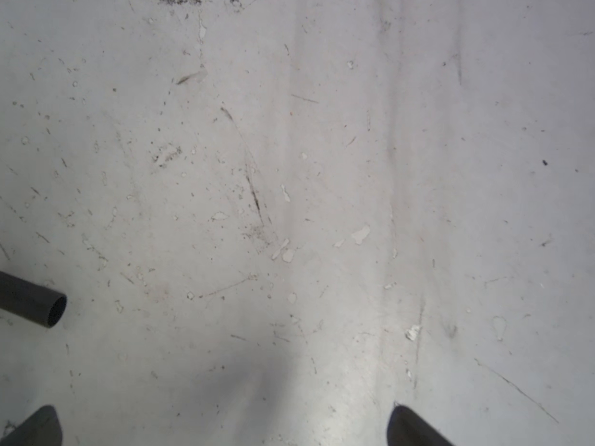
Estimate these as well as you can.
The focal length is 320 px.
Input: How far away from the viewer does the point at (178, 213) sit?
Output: Roughly 6 in.
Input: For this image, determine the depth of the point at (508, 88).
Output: Looks like 8 in.
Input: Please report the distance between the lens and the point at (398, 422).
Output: Approximately 4 in.
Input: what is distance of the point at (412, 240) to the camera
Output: Estimated at 7 in.
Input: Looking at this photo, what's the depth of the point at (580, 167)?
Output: Depth: 8 in.
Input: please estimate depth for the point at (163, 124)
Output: Its depth is about 6 in.
